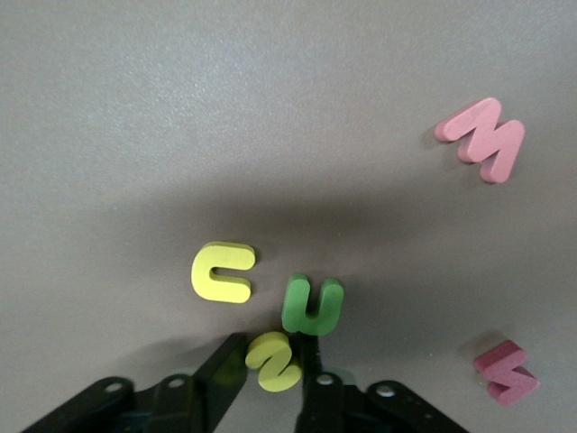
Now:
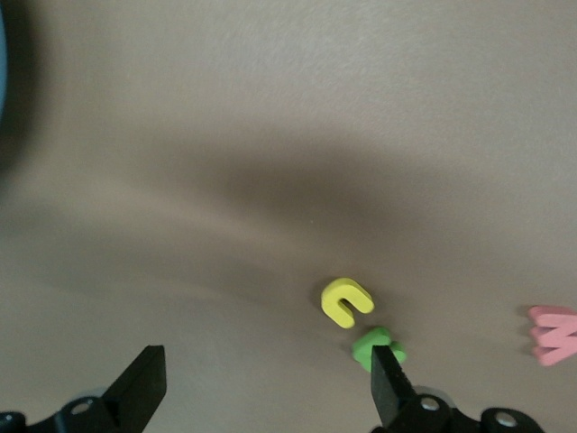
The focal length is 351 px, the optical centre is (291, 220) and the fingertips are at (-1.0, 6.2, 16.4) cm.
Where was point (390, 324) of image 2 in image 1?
[300, 266]
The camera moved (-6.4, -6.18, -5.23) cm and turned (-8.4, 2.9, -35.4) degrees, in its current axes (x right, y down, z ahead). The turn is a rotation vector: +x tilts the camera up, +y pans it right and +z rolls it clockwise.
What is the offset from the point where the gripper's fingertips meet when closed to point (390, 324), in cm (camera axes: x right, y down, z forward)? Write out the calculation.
In image 1: (300, 266)
Lens distortion: small
Without the rotation = (300, 266) rotated by (8.4, -2.9, 35.4) degrees = (271, 209)
Parallax in x = 271 - 390 = -119 px
Pixels from centre = 271 - 291 = -20 px
Depth = (focal length · move right - pixels from centre · move ahead) / parallax = (351 · (-6.4) - (-20) · (-5.23)) / (-119) = (-2246.4 - 104.6) / (-119) = -2351 / (-119) = 19.8 cm
Right of the camera = (x - centre x) · depth / focal length = (390 - 291) · 19.8 / 351 = 5.6 cm
Down from the camera = (y - centre y) · depth / focal length = (324 - 220) · 19.8 / 351 = 5.9 cm
Offset = (right, down, depth) - fingertips = (5.6, 5.9, 19.8) - (-1.0, 6.2, 16.4) = (6.6, -0.3, 3.4) cm
Would the fingertips close on that exact spot? no
